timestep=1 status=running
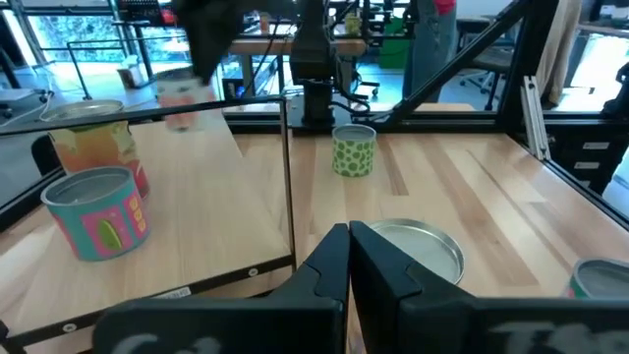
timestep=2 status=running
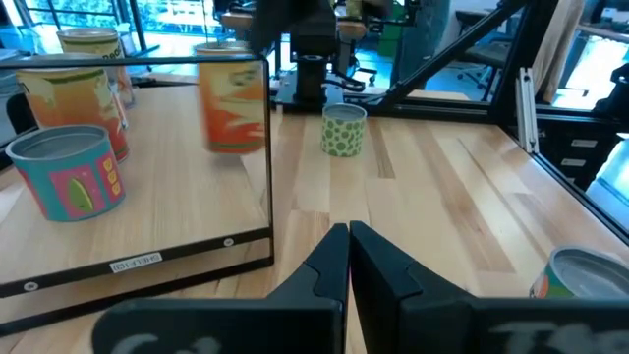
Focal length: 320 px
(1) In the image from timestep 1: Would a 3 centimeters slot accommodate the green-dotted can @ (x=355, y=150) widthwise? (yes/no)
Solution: No.
